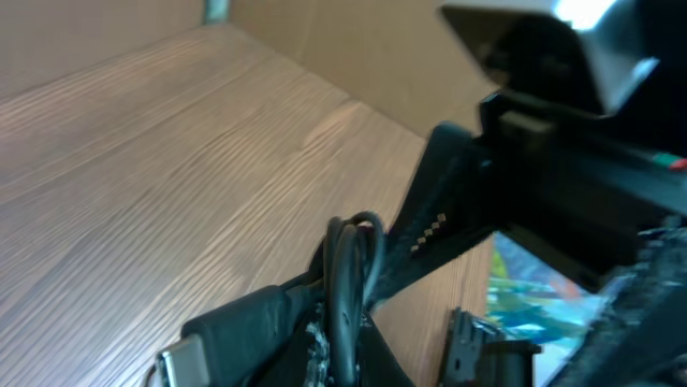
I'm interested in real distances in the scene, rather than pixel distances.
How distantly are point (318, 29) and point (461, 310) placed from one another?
647 mm

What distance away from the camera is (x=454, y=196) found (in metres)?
0.142

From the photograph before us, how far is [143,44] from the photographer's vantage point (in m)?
0.685

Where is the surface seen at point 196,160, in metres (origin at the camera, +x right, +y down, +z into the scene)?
(-0.238, -0.053, 0.561)

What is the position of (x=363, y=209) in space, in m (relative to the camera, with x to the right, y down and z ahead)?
(0.034, 0.027, 0.627)

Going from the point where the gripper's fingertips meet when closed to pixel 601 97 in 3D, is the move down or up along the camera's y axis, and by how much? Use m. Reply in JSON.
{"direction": "up", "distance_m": 0.057}

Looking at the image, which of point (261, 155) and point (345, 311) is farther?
point (261, 155)

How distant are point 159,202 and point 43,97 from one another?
26.0 centimetres

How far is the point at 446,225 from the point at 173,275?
39.6 centimetres

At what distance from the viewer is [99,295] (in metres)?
0.393

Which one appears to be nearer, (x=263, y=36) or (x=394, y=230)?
(x=394, y=230)

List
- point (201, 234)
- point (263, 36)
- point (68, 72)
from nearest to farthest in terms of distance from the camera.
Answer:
point (201, 234), point (68, 72), point (263, 36)

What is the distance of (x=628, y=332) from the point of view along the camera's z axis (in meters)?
0.084

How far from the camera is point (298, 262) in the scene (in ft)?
1.680

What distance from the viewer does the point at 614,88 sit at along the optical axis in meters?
0.081

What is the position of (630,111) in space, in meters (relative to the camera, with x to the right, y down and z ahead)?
(0.077, -0.022, 0.093)

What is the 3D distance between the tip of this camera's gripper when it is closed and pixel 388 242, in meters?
0.052

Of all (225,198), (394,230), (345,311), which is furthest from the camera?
(225,198)

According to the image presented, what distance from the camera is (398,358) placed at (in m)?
0.475

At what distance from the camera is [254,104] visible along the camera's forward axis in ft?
2.291

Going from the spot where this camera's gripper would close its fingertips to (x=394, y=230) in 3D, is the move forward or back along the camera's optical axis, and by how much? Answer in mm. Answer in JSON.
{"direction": "forward", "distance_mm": 47}

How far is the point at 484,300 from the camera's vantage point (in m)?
0.596

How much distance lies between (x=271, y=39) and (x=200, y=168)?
44.7 cm

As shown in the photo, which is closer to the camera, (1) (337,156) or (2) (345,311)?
(2) (345,311)

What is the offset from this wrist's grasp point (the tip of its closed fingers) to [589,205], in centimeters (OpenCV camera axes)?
(8.0, -3.0, 1.6)

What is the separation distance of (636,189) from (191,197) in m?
0.520

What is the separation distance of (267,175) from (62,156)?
11.30 inches
